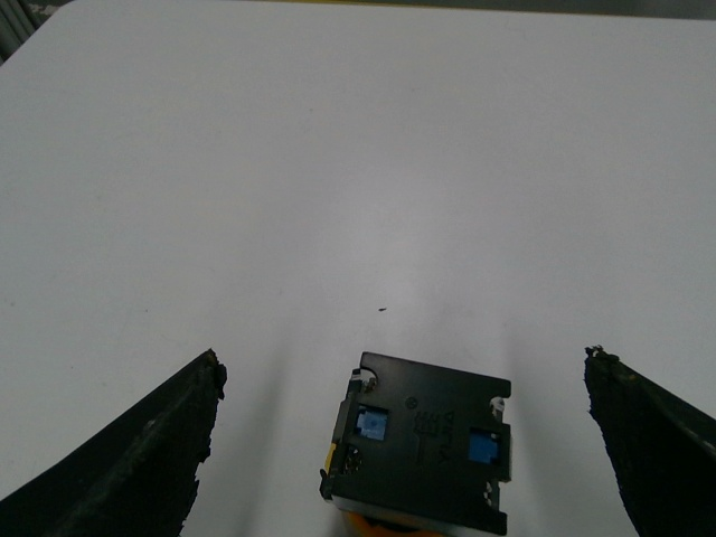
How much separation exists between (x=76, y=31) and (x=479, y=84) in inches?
12.26

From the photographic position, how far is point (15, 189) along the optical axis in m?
0.25

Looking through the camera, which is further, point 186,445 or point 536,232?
point 536,232

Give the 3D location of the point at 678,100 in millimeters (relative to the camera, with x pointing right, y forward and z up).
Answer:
(204, 282, 112)

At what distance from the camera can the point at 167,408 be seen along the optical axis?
7.7 centimetres

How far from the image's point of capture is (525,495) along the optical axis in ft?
0.50

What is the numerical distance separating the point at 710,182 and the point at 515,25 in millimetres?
185

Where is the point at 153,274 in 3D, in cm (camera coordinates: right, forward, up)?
(-9.7, 21.2, 0.0)

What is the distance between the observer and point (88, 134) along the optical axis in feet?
0.90

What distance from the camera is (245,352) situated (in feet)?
0.61

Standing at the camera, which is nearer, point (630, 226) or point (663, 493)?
point (663, 493)

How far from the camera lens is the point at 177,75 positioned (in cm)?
30.8

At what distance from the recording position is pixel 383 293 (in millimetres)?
202

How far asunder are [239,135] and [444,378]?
0.731 ft

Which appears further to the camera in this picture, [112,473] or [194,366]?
[194,366]

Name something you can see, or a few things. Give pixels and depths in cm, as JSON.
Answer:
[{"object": "white table", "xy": [337, 168], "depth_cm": 25.0}, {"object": "yellow button", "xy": [420, 442], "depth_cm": 8.8}]

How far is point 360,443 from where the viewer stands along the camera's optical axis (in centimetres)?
8.8

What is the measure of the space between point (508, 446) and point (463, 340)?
102 millimetres
